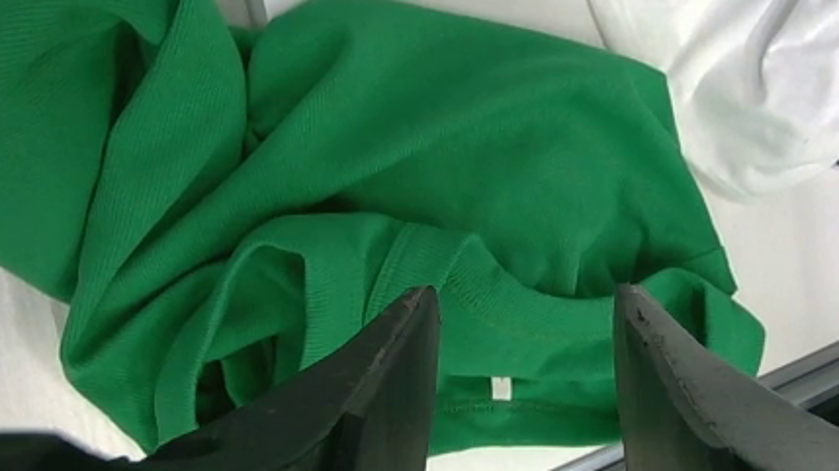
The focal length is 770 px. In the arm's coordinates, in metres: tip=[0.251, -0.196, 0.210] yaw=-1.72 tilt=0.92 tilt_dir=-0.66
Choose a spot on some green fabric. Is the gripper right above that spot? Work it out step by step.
Green fabric: at (223, 192)
Spot straight below the gripper: (318, 227)
Error right in the picture ≈ -0.026 m
Error up in the picture ≈ 0.011 m
Picture right, in the arm's axes = (cos(yaw), sin(yaw)) = (cos(-1.72), sin(-1.72)) = (-0.149, -0.989)
Picture up, in the arm's axes = (-sin(yaw), cos(yaw)) = (0.989, -0.149)
Move = error right × picture right + error up × picture up = -0.026 × (-0.149, -0.989) + 0.011 × (0.989, -0.149) = (0.015, 0.024) m
Target = tip + move = (0.251, -0.196) + (0.015, 0.024) = (0.266, -0.172) m
Length of the move = √(0.015² + 0.024²) = 0.028 m
Lined up (within 0.02 m)? 0.028 ≥ 0.02, so no
